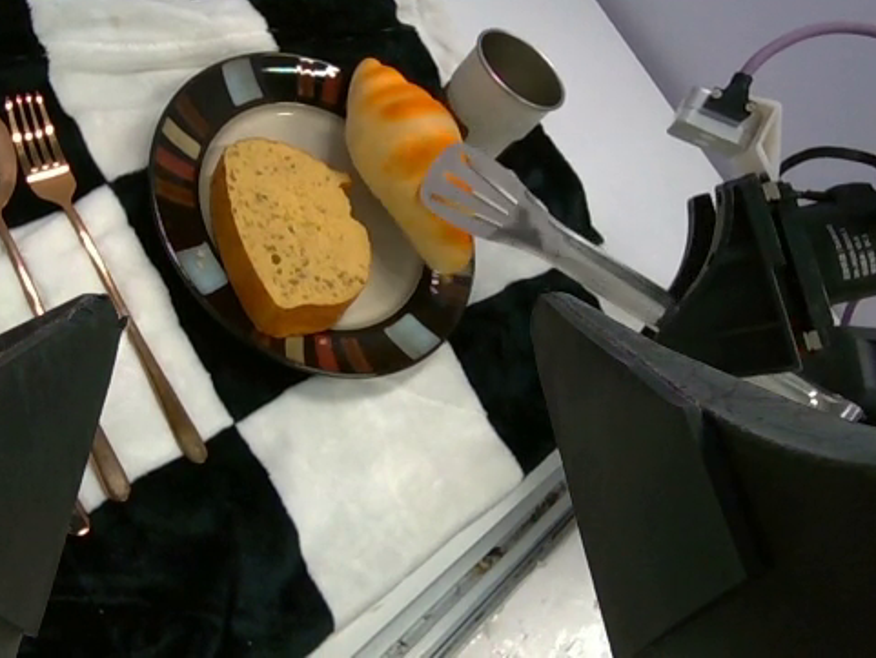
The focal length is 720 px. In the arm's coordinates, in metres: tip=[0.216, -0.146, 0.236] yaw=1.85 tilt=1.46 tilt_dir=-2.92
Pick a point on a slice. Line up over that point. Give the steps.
Slice: at (290, 237)
Going straight down, the gripper lands at: (93, 500)
Error right in the image ≈ 0.077 m
Error up in the image ≈ 0.144 m
Image right, in the arm's axes = (cos(yaw), sin(yaw)) = (cos(1.85), sin(1.85)) = (-0.276, 0.961)
Image up, in the arm's axes = (-sin(yaw), cos(yaw)) = (-0.961, -0.276)
Move = error right · image right + error up · image up = 0.077 · (-0.276, 0.961) + 0.144 · (-0.961, -0.276) = (-0.160, 0.034) m
New position = tip + move = (0.216, -0.146) + (-0.160, 0.034) = (0.056, -0.112) m
Distance to move = √((-0.160)² + 0.034²) = 0.164 m
Already lined up (within 0.02 m)? 0.164 ≥ 0.02, so no
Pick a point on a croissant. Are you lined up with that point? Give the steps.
Croissant: at (399, 128)
Going straight down, the gripper lands at: (93, 500)
Error right in the image ≈ 0.126 m
Error up in the image ≈ 0.212 m
Image right, in the arm's axes = (cos(yaw), sin(yaw)) = (cos(1.85), sin(1.85)) = (-0.276, 0.961)
Image up, in the arm's axes = (-sin(yaw), cos(yaw)) = (-0.961, -0.276)
Move = error right · image right + error up · image up = 0.126 · (-0.276, 0.961) + 0.212 · (-0.961, -0.276) = (-0.239, 0.063) m
New position = tip + move = (0.216, -0.146) + (-0.239, 0.063) = (-0.023, -0.083) m
Distance to move = √((-0.239)² + 0.063²) = 0.247 m
Lined up (within 0.02 m)? 0.247 ≥ 0.02, so no
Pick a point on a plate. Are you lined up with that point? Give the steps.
Plate: at (281, 97)
Going straight down, the gripper lands at: (93, 500)
Error right in the image ≈ 0.072 m
Error up in the image ≈ 0.259 m
Image right, in the arm's axes = (cos(yaw), sin(yaw)) = (cos(1.85), sin(1.85)) = (-0.276, 0.961)
Image up, in the arm's axes = (-sin(yaw), cos(yaw)) = (-0.961, -0.276)
Move = error right · image right + error up · image up = 0.072 · (-0.276, 0.961) + 0.259 · (-0.961, -0.276) = (-0.269, -0.002) m
New position = tip + move = (0.216, -0.146) + (-0.269, -0.002) = (-0.053, -0.148) m
Distance to move = √((-0.269)² + (-0.002)²) = 0.269 m
Lined up (within 0.02 m)? 0.269 ≥ 0.02, so no
